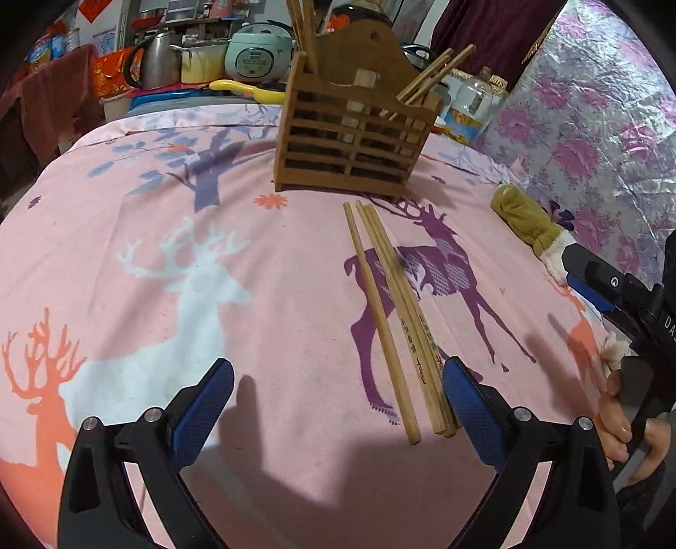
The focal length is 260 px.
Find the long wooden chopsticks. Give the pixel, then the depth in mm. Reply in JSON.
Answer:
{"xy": [416, 338], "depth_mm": 167}

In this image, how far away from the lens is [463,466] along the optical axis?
0.381ft

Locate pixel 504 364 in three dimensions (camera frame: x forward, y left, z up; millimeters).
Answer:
(174, -134, -63)

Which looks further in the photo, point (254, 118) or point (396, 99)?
point (254, 118)

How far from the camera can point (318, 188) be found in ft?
0.827

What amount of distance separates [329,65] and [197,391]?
0.288 metres

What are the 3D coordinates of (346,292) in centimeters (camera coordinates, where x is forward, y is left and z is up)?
(17.6, -0.5, -0.3)

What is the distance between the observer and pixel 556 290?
281 millimetres

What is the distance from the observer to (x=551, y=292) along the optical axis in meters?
0.272

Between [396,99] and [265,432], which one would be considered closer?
[265,432]

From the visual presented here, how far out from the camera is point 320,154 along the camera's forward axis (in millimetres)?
220

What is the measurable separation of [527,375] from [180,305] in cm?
27.0

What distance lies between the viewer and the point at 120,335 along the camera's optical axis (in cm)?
10.8

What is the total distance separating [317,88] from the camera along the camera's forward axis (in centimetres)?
16.7

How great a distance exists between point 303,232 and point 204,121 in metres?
0.308

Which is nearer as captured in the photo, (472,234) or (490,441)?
(490,441)

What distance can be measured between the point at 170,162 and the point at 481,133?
2.565 feet

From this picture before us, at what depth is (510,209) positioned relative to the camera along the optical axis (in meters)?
0.331
